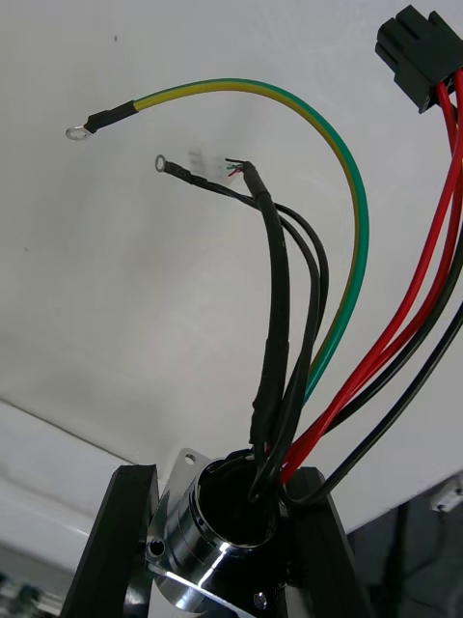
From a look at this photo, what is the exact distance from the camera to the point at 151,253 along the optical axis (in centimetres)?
31.3

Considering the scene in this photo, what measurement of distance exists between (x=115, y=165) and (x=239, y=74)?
0.359ft

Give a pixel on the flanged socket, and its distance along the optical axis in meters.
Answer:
[206, 541], 0.080 meters

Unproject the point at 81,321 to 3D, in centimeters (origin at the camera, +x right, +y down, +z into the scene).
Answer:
(-13.8, 1.3, 35.4)

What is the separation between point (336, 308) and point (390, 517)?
0.288m

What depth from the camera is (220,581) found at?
0.078 meters

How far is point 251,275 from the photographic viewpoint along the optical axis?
311 millimetres

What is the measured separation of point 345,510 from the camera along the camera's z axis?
1.434 feet

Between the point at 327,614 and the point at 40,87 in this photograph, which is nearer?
the point at 327,614

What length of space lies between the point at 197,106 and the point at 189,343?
0.195m

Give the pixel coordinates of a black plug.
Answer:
[420, 53]

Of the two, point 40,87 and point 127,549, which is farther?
point 40,87

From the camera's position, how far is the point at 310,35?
230 millimetres

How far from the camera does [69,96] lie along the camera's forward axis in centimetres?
26.4

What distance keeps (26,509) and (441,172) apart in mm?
491

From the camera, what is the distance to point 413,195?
26.6cm

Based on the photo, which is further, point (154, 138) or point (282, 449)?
point (154, 138)

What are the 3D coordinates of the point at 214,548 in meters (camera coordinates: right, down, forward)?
(-0.003, 0.051, 0.079)

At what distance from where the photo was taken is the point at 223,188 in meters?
0.279
